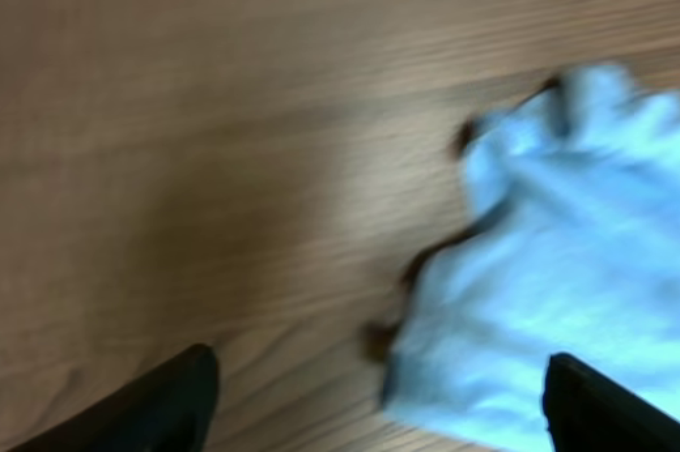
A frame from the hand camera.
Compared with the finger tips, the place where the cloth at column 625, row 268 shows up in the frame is higher.
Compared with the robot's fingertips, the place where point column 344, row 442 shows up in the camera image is lower.
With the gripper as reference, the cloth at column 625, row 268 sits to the right.
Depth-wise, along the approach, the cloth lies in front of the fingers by 8 cm.
